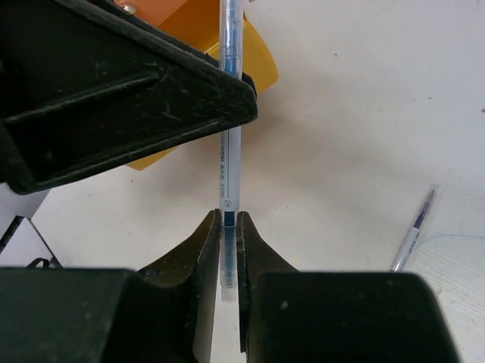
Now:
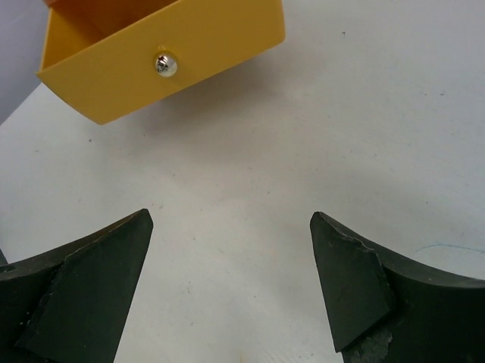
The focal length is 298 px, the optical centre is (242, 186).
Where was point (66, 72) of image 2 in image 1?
hidden
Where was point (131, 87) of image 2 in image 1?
hidden
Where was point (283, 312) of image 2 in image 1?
hidden
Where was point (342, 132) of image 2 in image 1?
[344, 145]
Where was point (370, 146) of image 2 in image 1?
[370, 154]
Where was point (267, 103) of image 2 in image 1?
[276, 129]
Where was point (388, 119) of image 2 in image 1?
[383, 127]
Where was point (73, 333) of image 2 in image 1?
on the gripper
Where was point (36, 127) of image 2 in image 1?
hidden
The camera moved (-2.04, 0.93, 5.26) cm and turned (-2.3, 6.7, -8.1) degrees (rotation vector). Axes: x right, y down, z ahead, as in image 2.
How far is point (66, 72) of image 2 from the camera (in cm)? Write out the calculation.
In image 1: hidden, so can't triangulate
Depth ≈ 26.3 cm
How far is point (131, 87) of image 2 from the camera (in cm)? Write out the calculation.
In image 1: hidden, so can't triangulate
Depth ≈ 29.0 cm
